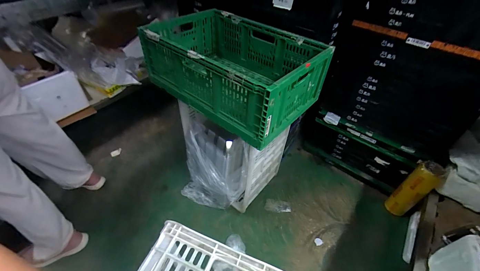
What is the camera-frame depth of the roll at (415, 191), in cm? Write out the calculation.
Edge pixels: (438, 164), (392, 214)
True size across the line of sight ≈ 35.0 cm
Size in the image = √((438 - 392)² + (214 - 164)²) = 68 px
Focal length ≈ 230 px
Distance = focal length × true size / size in the image = 230 × 35.0 / 68 = 118.4 cm
